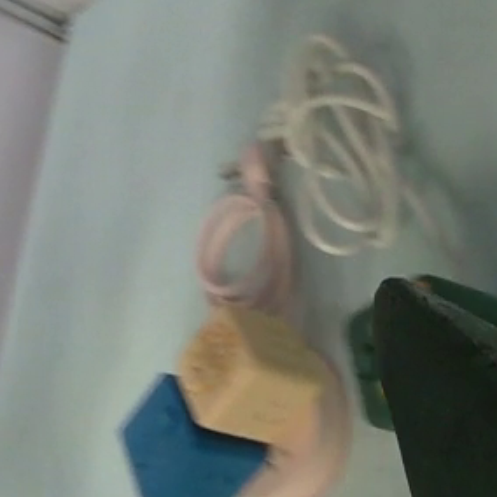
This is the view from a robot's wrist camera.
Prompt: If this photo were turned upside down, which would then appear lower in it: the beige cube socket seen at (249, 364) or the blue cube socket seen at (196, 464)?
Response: the beige cube socket

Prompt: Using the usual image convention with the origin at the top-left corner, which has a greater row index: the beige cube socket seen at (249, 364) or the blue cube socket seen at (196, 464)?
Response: the blue cube socket

